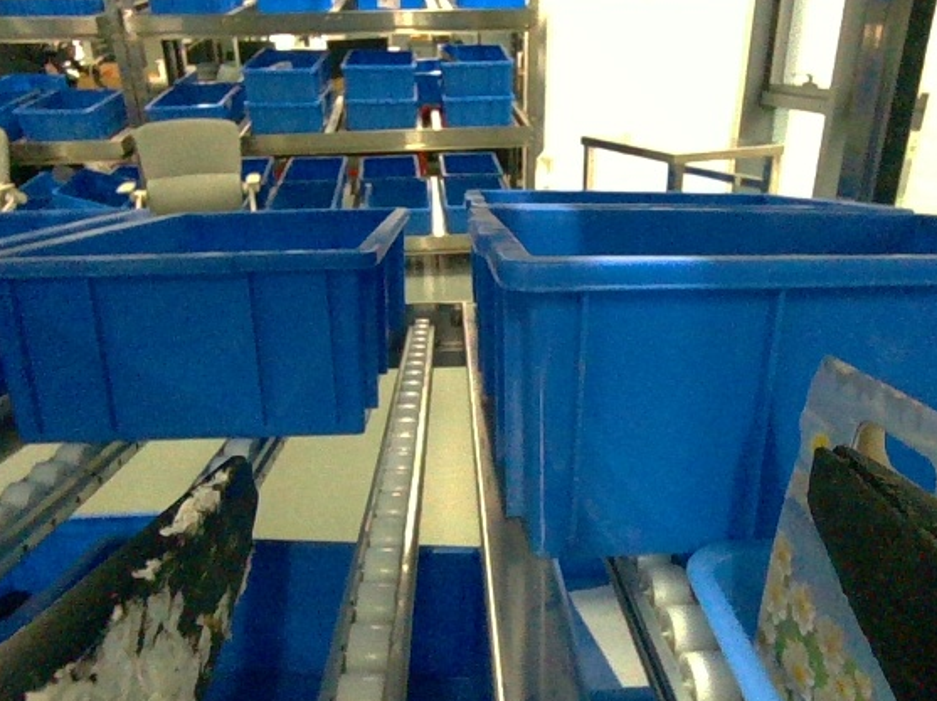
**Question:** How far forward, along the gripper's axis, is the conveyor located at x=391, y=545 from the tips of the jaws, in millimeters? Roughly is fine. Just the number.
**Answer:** 239

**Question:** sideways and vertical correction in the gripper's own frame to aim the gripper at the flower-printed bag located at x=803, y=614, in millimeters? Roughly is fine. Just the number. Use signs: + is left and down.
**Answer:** [-129, +182]

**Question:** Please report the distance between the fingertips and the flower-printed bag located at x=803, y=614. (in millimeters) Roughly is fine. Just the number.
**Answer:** 247

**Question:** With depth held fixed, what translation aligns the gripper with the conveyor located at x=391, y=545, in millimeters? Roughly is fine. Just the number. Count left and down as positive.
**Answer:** [+68, +288]

